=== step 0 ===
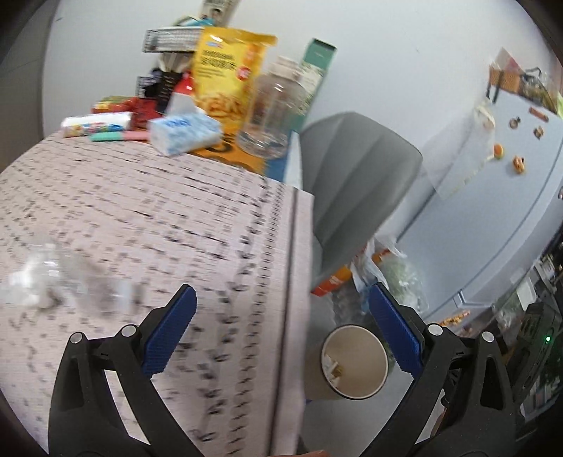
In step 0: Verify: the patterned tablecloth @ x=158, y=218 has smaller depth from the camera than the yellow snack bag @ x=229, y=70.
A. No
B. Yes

B. Yes

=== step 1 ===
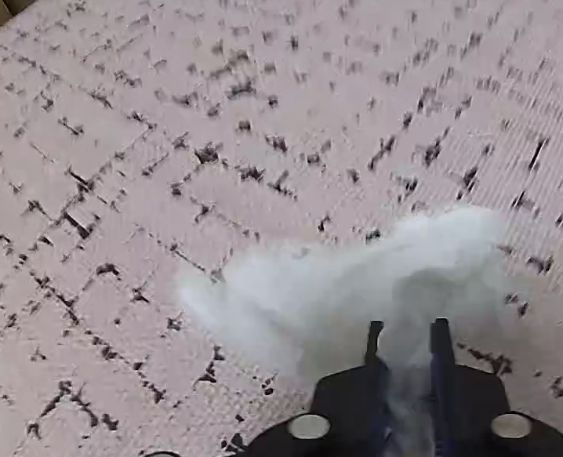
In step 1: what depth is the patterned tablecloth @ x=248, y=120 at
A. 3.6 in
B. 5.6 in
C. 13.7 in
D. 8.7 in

D. 8.7 in

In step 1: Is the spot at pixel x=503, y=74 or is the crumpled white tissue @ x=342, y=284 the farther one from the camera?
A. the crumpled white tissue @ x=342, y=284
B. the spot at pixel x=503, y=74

B. the spot at pixel x=503, y=74

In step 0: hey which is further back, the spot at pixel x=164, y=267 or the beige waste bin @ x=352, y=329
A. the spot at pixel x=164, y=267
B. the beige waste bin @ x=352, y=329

B. the beige waste bin @ x=352, y=329

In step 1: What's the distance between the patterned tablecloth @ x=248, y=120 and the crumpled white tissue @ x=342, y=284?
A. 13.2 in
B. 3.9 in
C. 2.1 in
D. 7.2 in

B. 3.9 in

